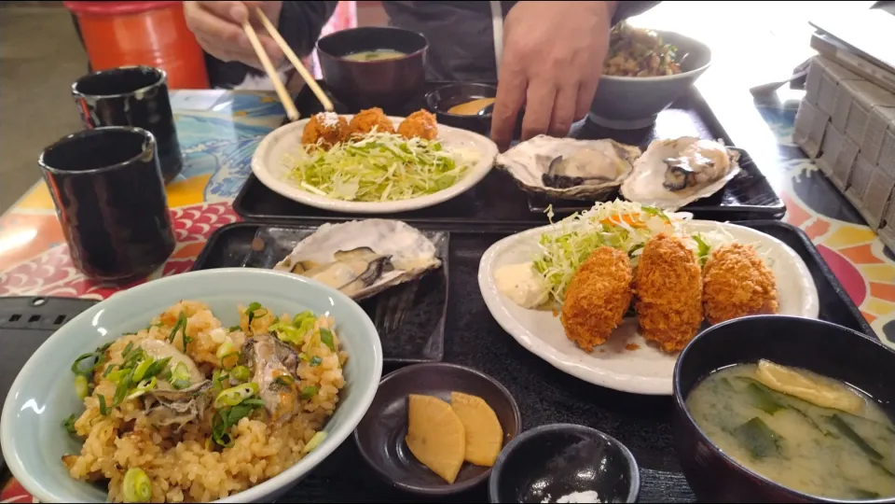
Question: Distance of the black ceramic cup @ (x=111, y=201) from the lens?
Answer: About 58.1 cm.

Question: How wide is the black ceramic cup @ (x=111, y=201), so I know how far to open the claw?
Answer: About 7.6 cm.

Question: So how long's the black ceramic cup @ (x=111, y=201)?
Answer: About 10.7 cm.

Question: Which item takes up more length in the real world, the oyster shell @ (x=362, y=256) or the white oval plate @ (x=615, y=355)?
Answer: The white oval plate.

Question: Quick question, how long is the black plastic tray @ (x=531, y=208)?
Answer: About 42.7 cm.

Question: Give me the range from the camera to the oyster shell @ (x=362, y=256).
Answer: About 61.0 cm.

